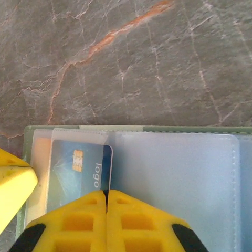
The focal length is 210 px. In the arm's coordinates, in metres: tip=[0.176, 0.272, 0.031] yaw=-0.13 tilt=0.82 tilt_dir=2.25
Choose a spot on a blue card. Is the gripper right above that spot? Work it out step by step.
Blue card: pixel (79, 176)
Spot straight below the gripper: (129, 193)
Gap right in the image ~ -0.025 m
Gap up in the image ~ 0.008 m
Image right, in the arm's axes = (cos(yaw), sin(yaw)) = (cos(-0.13), sin(-0.13)) = (0.992, -0.130)
Image up, in the arm's axes = (-sin(yaw), cos(yaw)) = (0.130, 0.992)
Move = gap right * image right + gap up * image up = -0.025 * (0.992, -0.130) + 0.008 * (0.130, 0.992) = (-0.024, 0.011) m
Goal = tip + move = (0.176, 0.272) + (-0.024, 0.011) = (0.152, 0.283) m
Length of the move = sqrt((-0.024)**2 + 0.011**2) = 0.026 m
Lined up (within 0.02 m)? 0.026 >= 0.02, so no
